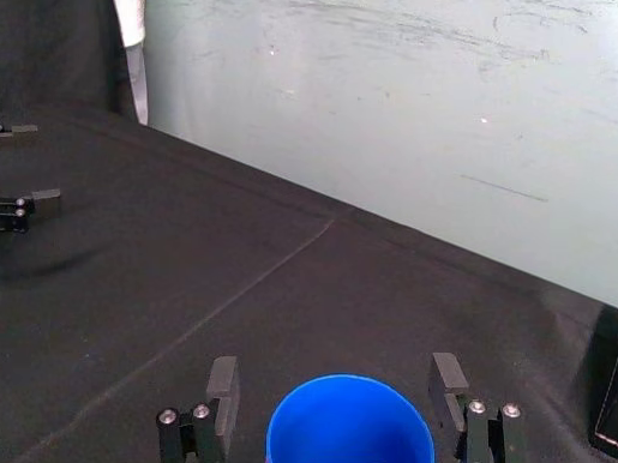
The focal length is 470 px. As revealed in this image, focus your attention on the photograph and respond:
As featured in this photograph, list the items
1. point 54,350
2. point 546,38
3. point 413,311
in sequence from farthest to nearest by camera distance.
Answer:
1. point 546,38
2. point 413,311
3. point 54,350

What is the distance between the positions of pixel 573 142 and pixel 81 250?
0.58 meters

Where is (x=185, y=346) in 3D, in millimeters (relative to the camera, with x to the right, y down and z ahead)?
(-89, 83, 341)

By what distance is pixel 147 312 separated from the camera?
0.37 metres

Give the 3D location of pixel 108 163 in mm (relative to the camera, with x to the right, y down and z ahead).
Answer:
(-251, -85, 588)

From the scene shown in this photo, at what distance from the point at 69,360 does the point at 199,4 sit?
31.28 inches

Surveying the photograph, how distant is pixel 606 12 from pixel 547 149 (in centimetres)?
16.8

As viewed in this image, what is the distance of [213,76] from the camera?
0.96 metres

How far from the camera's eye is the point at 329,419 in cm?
22.7

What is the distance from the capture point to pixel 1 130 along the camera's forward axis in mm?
367

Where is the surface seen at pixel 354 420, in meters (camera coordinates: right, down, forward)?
(0.022, 0.090, 0.225)

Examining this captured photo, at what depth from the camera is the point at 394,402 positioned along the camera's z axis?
0.21 m

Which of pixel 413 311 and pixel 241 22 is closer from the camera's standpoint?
pixel 413 311

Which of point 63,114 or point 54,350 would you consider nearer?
point 54,350

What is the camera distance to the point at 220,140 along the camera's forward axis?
1.03 metres

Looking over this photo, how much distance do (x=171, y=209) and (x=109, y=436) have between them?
0.27m

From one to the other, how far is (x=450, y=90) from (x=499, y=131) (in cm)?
9.0

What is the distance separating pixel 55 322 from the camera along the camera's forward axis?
0.35 meters

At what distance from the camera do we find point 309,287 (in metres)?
0.40

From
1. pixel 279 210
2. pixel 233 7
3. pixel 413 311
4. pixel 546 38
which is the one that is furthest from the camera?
pixel 233 7

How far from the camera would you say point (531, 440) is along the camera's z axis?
288 mm

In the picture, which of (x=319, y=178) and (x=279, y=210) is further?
(x=319, y=178)

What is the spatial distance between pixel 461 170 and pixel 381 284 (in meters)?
0.36
